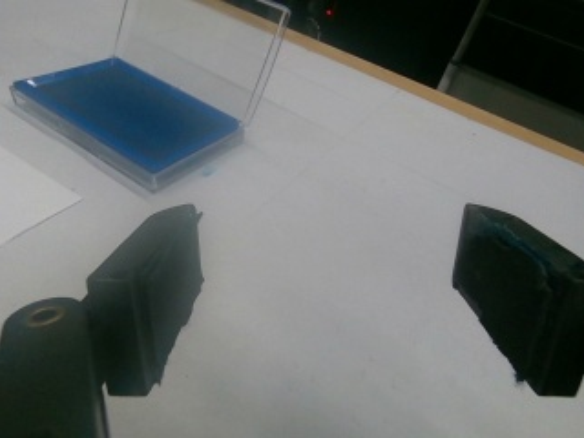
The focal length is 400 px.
nearer the camera? the surface at [24, 287] or the surface at [280, 52]
Answer:
surface at [24, 287]
quick check: the surface at [278, 385] or the surface at [223, 230] closer to cam?
Answer:
surface at [278, 385]
What depth does the camera see the surface at [477, 417] at? (Unit: inches) A rough figure will do.
Answer:
7
